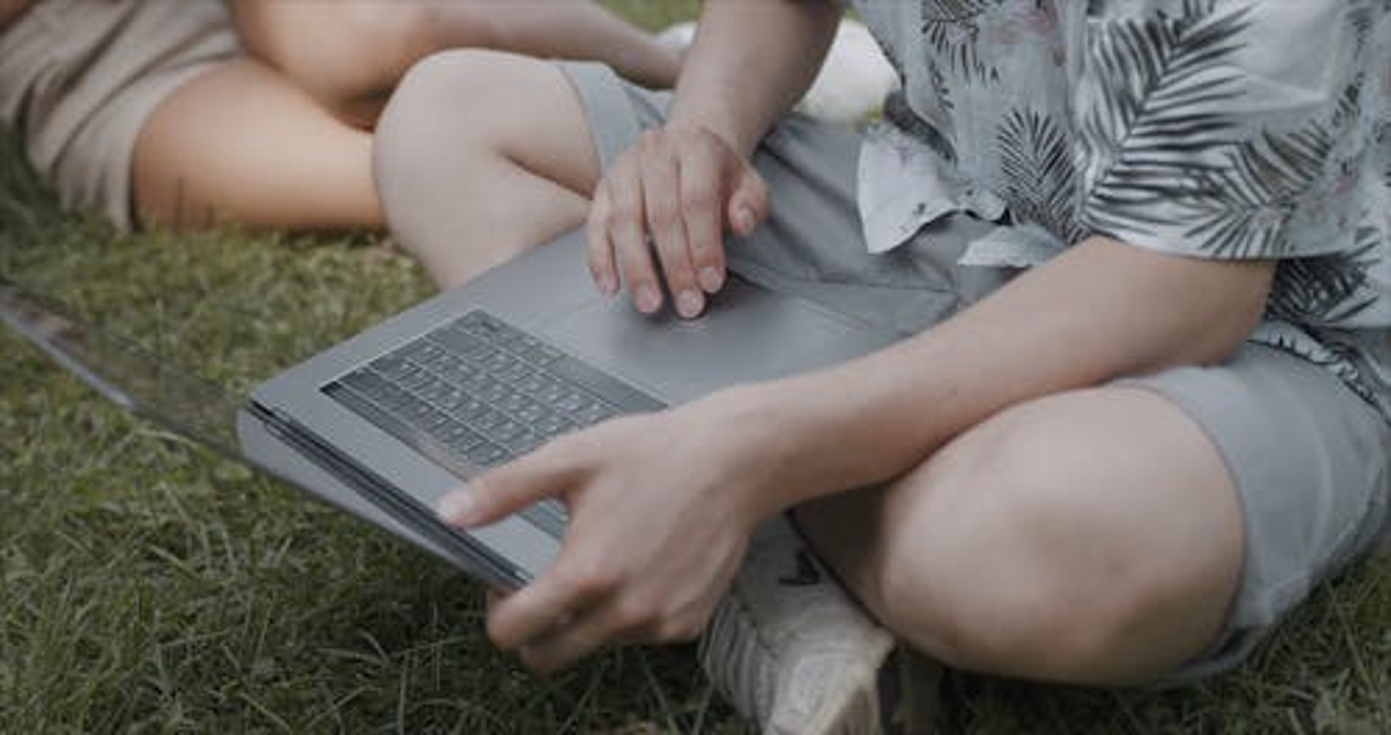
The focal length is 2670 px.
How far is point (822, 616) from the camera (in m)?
1.177
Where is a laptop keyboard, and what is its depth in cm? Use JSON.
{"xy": [485, 396], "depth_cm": 123.6}
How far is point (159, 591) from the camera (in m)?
1.363
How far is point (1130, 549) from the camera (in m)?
1.089
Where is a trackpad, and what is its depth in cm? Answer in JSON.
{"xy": [710, 341], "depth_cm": 126.1}
